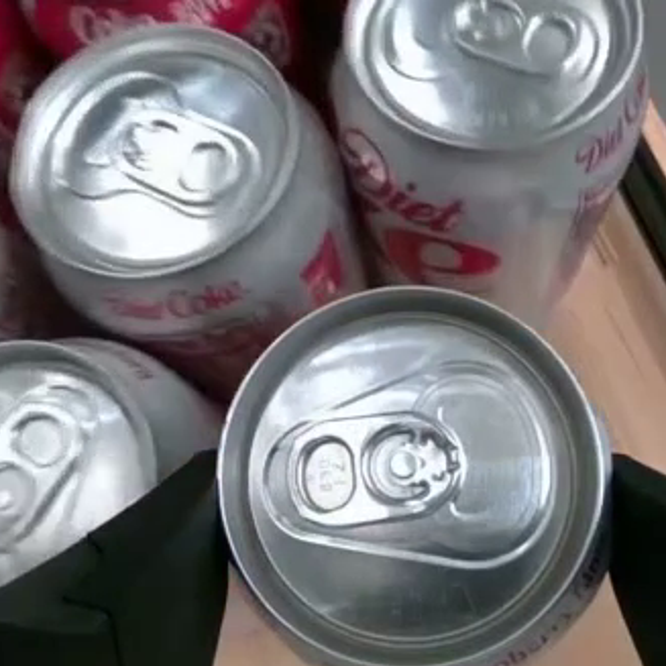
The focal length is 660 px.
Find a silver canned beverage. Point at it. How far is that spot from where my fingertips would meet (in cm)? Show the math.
Where the fingertips would meet: pixel (432, 481), depth ≈ 10.9 cm
Silver canned beverage: pixel (418, 447), depth ≈ 9.7 cm
Forward = object depth − fingertip depth = 9.7 − 10.9 = -1.2 cm
Right of the fingertips ≈ -0.3 cm
Down from the fingertips ≈ -0.7 cm
Total distance = √(forward² + right² + down²) = √((-1.2)² + (-0.3)² + (-0.7)²) = 1.4 cm
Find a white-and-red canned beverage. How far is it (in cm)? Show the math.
Location: (489, 90)
Edge pixels: (345, 161), (628, 161)
Size in the image = 628 − 345 = 283 px
True size ≈ 5.5 cm
Distance = focal length × true size / size in the image = 660 × 5.5 / 283 = 12.8 cm
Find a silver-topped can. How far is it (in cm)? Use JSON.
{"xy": [45, 428], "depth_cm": 11.1}
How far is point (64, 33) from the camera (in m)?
0.143
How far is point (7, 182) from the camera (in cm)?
15.9
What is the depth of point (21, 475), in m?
0.108
